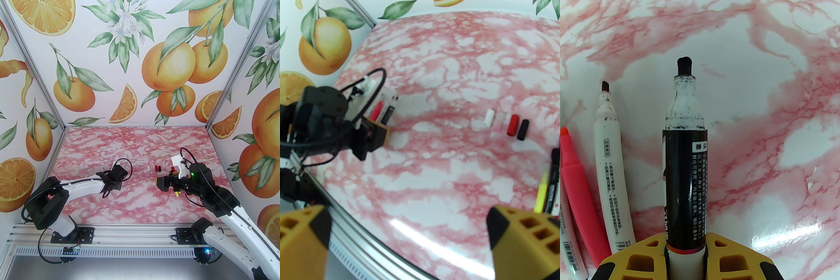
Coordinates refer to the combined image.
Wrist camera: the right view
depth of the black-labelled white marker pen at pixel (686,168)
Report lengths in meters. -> 0.061m
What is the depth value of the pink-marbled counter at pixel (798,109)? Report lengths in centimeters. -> 10.5cm
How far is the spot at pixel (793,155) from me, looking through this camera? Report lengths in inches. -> 4.1in
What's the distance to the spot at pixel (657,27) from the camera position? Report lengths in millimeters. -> 112mm
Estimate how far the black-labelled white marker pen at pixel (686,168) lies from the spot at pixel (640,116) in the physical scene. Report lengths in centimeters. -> 6.1cm
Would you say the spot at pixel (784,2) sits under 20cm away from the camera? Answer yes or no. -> yes
